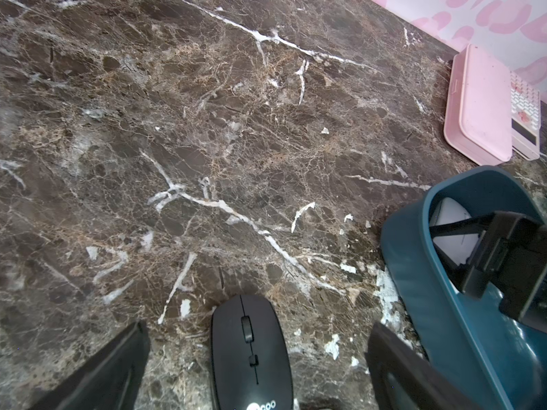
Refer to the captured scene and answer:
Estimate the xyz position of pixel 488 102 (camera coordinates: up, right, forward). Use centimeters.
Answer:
(14.1, 31.3, 36.2)

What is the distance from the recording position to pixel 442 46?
1.412ft

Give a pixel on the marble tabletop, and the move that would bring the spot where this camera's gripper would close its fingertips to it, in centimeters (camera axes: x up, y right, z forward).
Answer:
(184, 142), offset (10.8, -8.0, 12.3)

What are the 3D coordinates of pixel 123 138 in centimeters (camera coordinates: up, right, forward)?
(5.7, -13.7, 20.0)

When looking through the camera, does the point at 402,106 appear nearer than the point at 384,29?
Yes

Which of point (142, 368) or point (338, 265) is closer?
point (142, 368)

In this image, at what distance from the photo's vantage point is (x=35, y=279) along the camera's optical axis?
0.496ft

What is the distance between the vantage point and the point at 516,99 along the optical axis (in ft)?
1.374

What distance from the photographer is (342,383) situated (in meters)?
0.205

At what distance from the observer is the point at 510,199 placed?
25.5 cm

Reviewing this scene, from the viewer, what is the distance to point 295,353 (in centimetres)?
20.0

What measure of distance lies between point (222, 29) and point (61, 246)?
0.276 metres

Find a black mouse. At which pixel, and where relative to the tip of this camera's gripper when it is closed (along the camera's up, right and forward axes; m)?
[250,358], offset (-0.053, -0.010, 0.069)

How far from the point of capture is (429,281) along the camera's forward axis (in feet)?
0.653

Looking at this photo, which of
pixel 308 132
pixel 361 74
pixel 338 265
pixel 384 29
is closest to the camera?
pixel 338 265

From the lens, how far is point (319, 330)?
212 millimetres

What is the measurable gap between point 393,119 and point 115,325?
0.380m

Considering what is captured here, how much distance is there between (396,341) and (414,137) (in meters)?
0.318

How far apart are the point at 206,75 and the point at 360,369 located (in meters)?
0.315
